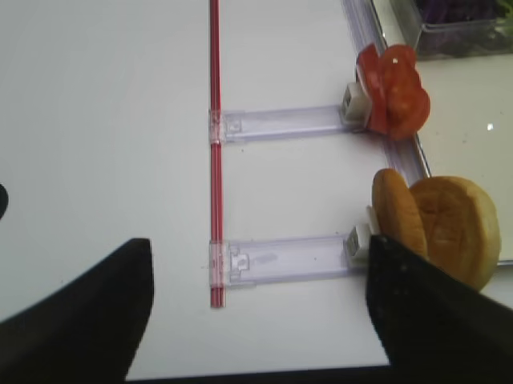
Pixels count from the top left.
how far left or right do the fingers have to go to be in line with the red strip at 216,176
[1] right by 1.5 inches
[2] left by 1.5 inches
[2] left by 1.5 inches

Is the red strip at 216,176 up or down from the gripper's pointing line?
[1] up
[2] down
[2] down

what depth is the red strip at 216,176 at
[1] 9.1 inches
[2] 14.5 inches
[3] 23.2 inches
[2] 14.5 inches

